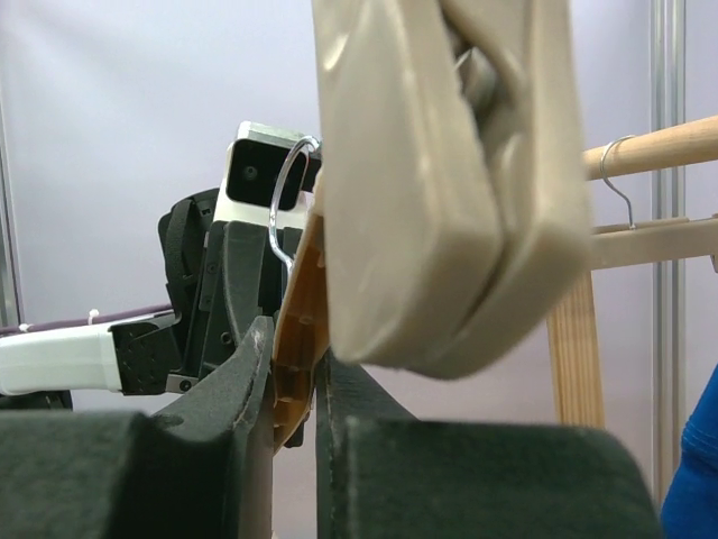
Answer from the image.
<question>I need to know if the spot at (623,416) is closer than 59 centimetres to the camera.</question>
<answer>nope</answer>
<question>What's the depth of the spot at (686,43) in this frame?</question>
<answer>75.9 centimetres</answer>
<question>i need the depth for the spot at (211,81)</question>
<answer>69.1 centimetres</answer>
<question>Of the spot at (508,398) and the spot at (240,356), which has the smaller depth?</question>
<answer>the spot at (240,356)</answer>
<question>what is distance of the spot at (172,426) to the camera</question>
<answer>6.5 centimetres</answer>
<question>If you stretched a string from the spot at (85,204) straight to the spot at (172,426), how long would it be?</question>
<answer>74.3 centimetres</answer>
